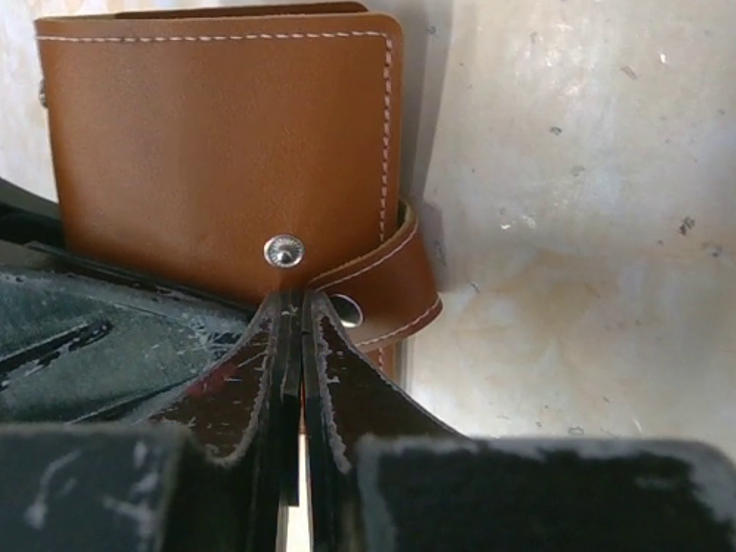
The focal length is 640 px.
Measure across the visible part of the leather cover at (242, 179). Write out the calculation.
True span ≈ 7.9 cm
Opposite edges: (60, 203), (399, 160)
Apparent span = √((399 − 60)² + (203 − 160)²) = 342 px
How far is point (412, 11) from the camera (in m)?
0.142
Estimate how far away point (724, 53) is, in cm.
9.8
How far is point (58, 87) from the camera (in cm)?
13.8
